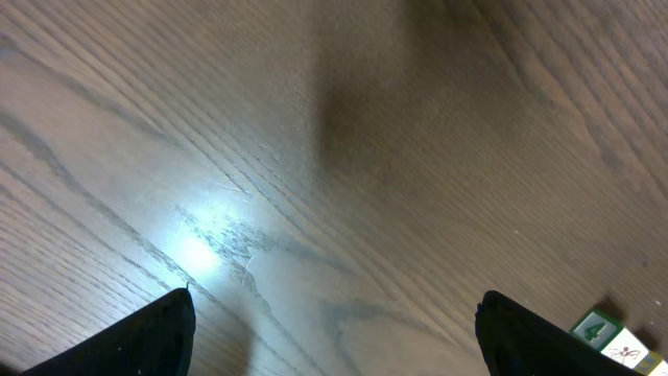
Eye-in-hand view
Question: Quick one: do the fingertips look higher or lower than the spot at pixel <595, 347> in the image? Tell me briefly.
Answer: In the image, the fingertips appear higher than the spot at pixel <595, 347>.

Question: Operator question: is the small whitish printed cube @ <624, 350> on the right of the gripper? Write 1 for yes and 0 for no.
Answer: 1

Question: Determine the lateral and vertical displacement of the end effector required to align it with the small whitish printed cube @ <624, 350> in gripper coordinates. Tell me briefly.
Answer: Move the gripper 21.2 cm right and 14.2 cm down.

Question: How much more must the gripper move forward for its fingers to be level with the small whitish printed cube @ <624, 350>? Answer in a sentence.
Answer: In the pointing direction, the distance still to close between the jaws and the small whitish printed cube @ <624, 350> is 9.9 cm.

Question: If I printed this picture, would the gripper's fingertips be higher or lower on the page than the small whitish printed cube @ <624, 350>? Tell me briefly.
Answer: The gripper's fingertips are higher in the picture.

